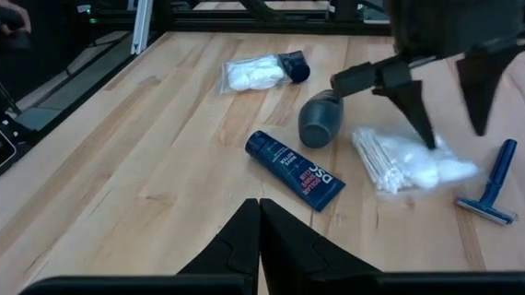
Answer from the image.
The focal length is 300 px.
end effector lateral offset to the dark blue tube (centimetres; use signs: + is left): -6.1
camera range to the dark blue tube (centimetres): 27.6
